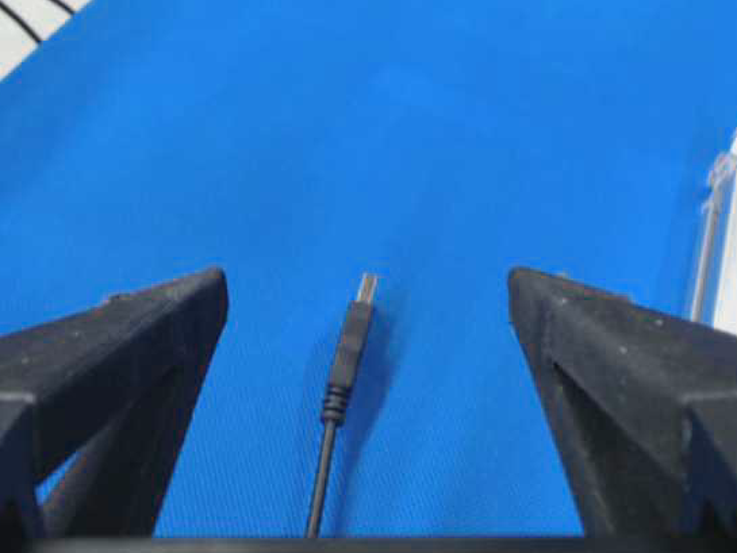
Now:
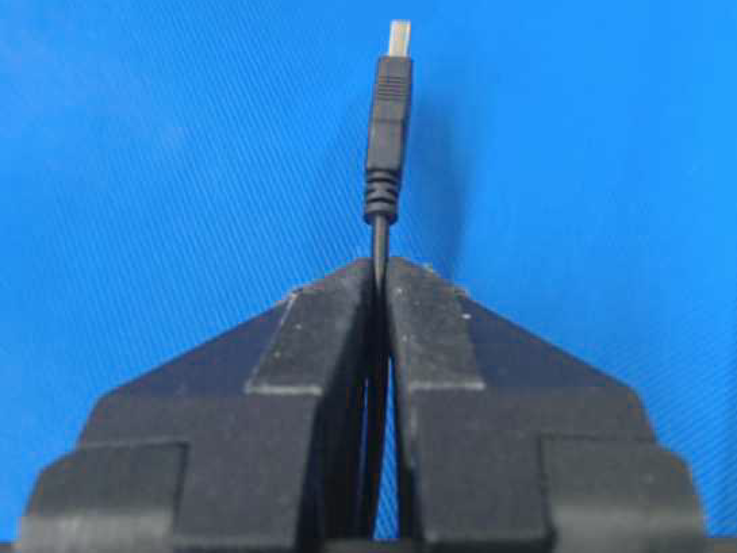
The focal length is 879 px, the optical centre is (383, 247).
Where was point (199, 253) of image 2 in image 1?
[198, 438]
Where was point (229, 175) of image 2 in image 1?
[230, 381]
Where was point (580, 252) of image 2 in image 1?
[483, 482]
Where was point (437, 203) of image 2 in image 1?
[382, 428]
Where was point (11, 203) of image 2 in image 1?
hidden
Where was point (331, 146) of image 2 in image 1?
[310, 372]
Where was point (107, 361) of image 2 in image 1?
hidden
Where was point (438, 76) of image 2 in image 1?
[398, 331]
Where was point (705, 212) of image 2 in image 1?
hidden
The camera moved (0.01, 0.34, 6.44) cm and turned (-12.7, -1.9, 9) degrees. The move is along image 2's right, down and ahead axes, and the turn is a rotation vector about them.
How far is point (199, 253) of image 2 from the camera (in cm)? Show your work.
Match in image 1: (198, 438)
Lens distortion: small
Without the rotation = (198, 438) rotated by (12.7, 1.9, -9) degrees = (249, 264)
Disparity in x = 249 - 199 = 50 px
Pixels from centre = 249 - 383 = -134 px
Depth = (focal length × move right - pixels from centre × move ahead) / disparity = (879 × 0.01 - (-134) × 6.44) / 50 = (8.79 - (-862.96)) / 50 = 871.75 / 50 = 17.4 cm
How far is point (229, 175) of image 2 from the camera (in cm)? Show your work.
Match in image 1: (230, 381)
Lens distortion: small
Without the rotation = (230, 381) rotated by (12.7, 1.9, -9) degrees = (269, 205)
Disparity in x = 269 - 229 = 40 px
Pixels from centre = 269 - 383 = -114 px
Depth = (focal length × move right - pixels from centre × move ahead) / disparity = (879 × 0.01 - (-114) × 6.44) / 40 = (8.79 - (-734.16)) / 40 = 742.95 / 40 = 18.6 cm
